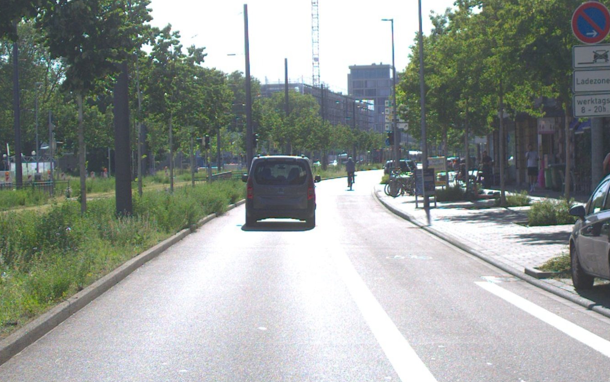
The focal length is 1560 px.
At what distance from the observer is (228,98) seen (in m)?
57.3

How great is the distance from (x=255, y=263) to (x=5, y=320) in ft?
33.4

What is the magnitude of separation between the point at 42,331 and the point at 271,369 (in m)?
2.57

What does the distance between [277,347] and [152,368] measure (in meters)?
1.61

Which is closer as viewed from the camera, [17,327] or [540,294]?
[17,327]

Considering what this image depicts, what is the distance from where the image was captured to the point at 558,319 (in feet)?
51.4

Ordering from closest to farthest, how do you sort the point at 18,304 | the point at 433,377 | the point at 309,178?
the point at 433,377, the point at 18,304, the point at 309,178

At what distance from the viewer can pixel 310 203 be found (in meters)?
38.7

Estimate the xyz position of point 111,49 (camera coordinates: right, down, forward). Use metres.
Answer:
(-3.29, -2.38, 26.39)

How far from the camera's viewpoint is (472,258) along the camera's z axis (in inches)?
1019

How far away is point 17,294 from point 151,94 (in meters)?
21.7

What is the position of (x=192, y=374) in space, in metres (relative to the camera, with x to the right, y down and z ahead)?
(-0.82, 1.33, 11.34)

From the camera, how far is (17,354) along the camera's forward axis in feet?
39.0

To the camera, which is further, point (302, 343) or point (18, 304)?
point (18, 304)

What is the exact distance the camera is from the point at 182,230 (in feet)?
107

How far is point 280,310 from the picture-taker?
645 inches

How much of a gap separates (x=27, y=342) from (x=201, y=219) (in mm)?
23335

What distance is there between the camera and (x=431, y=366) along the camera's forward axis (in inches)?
469

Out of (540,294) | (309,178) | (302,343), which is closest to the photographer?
(302,343)

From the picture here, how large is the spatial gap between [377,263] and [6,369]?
1337 centimetres

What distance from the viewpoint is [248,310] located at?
1637 cm

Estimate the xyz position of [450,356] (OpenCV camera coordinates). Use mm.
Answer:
(1185, 1329, 12626)

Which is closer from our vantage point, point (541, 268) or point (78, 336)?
point (78, 336)
